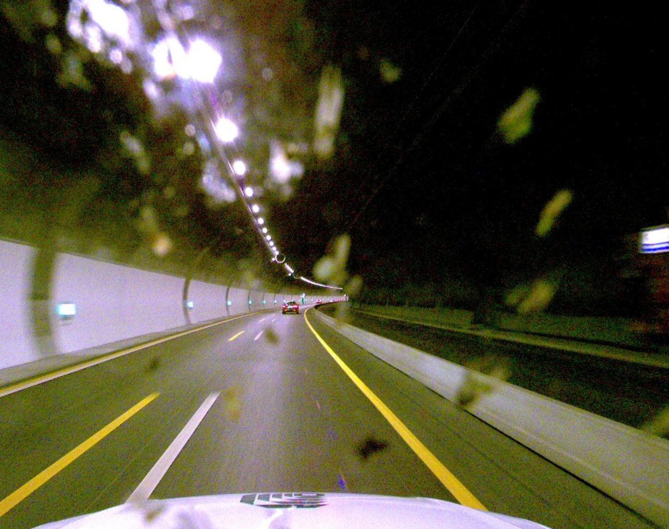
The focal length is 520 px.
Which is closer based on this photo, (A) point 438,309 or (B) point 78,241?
(B) point 78,241

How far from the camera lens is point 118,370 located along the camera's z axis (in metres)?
11.0

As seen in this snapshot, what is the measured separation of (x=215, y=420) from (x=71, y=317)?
11574mm

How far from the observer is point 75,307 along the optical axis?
630 inches

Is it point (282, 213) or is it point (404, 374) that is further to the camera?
point (282, 213)

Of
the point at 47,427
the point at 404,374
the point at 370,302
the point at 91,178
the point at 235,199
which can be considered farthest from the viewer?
the point at 370,302

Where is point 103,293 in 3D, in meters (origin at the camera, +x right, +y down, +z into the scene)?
(-8.83, 1.07, 18.58)

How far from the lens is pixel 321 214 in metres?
40.7

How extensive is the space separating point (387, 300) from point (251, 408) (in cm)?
4839

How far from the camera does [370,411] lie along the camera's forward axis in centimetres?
685

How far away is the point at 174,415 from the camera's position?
6592 millimetres

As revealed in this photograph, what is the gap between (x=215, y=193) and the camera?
24.8 metres

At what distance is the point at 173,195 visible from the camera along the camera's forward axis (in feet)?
67.9

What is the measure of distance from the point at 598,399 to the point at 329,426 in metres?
4.33

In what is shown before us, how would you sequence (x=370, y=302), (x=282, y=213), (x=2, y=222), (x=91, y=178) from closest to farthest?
1. (x=2, y=222)
2. (x=91, y=178)
3. (x=282, y=213)
4. (x=370, y=302)

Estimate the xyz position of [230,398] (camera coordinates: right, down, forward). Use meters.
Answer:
(-1.66, 2.05, 7.79)

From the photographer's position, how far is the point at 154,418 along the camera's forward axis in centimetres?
636

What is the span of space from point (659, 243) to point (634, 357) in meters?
2.72

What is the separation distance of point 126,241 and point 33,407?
44.4 feet

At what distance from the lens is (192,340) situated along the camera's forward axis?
64.0ft

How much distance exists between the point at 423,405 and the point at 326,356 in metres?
6.59

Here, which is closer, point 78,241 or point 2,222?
point 2,222

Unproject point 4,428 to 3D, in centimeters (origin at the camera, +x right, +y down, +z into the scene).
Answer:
(-403, 196, 574)
